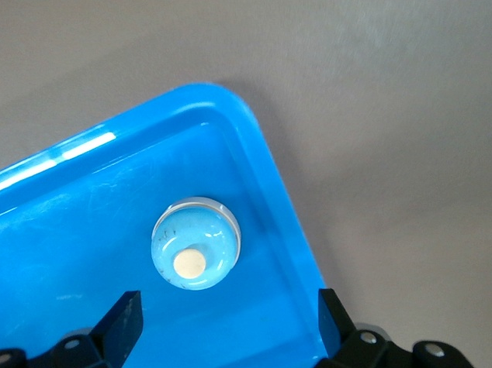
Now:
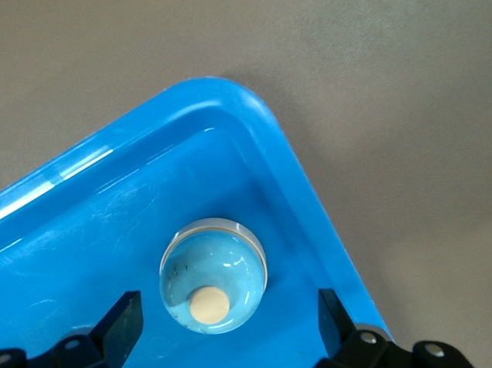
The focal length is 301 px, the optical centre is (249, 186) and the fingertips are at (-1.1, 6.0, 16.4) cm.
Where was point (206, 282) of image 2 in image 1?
[189, 245]
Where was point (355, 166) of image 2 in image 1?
[321, 166]
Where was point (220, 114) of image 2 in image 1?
[214, 113]
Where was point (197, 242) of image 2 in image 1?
[185, 214]
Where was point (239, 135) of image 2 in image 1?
[228, 131]
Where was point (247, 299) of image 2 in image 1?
[220, 264]
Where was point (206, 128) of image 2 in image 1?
[202, 122]
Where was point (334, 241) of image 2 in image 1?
[296, 226]
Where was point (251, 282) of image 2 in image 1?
[226, 251]
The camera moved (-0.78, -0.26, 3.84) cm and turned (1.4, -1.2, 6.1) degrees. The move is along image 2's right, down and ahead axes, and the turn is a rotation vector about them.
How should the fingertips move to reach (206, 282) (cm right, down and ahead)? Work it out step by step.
In image 1: (189, 245)
Lens distortion: small
Corrected for the turn = (189, 245) rotated by (-1.4, 1.2, -6.1) degrees = (202, 258)
Parallax in y = 258 - 282 = -24 px
Pixels from centre = 258 - 186 = 72 px
Depth = (focal length * move down - pixels from centre * move ahead) / parallax = (301 * (-0.26) - 72 * 3.84) / (-24) = (-78.26 - 276.48) / (-24) = -354.74 / (-24) = 14.8 cm
Right of the camera = (x - centre x) * depth / focal length = (206 - 249) * 14.8 / 301 = -2.1 cm
Down from the camera = (y - centre y) * depth / focal length = (282 - 186) * 14.8 / 301 = 4.7 cm
From the fingertips = (right, down, depth) - fingertips = (-2.1, 4.7, 14.8) - (-1.1, 6.0, 16.4) = (-1.0, -1.3, -1.6) cm
If I closed now, would that point be between the fingertips? maybe
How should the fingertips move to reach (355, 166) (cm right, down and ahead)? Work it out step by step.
In image 1: (321, 166)
Lens distortion: small
Corrected for the turn = (321, 166) rotated by (-1.4, 1.2, -6.1) degrees = (325, 165)
Parallax in x = 325 - 355 = -30 px
Pixels from centre = 325 - 249 = 76 px
Depth = (focal length * move right - pixels from centre * move ahead) / parallax = (301 * (-0.78) - 76 * 3.84) / (-30) = (-234.78 - 291.84) / (-30) = -526.62 / (-30) = 17.6 cm
Right of the camera = (x - centre x) * depth / focal length = (355 - 249) * 17.6 / 301 = 6.2 cm
Down from the camera = (y - centre y) * depth / focal length = (166 - 186) * 17.6 / 301 = -1.2 cm
From the fingertips = (right, down, depth) - fingertips = (6.2, -1.2, 17.6) - (-1.1, 6.0, 16.4) = (7.3, -7.2, 1.2) cm
If I closed now, would that point be between the fingertips? no
